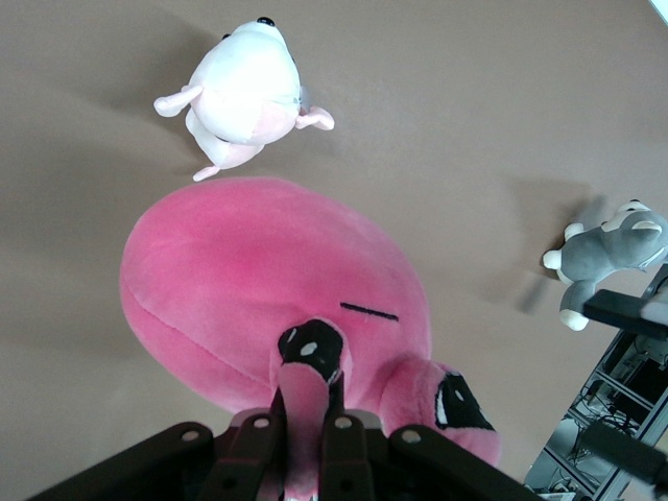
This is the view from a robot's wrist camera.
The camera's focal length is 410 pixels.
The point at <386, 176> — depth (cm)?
61.1cm, roughly.
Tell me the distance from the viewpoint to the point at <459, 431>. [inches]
Its depth is about 5.9in.
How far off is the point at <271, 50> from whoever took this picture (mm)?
Approximately 352mm.
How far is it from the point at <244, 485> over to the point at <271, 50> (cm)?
They're about 35.3cm apart.
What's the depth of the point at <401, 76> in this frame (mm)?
The camera is 565mm from the point at <401, 76>.
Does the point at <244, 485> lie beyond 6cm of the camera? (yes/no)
Yes.
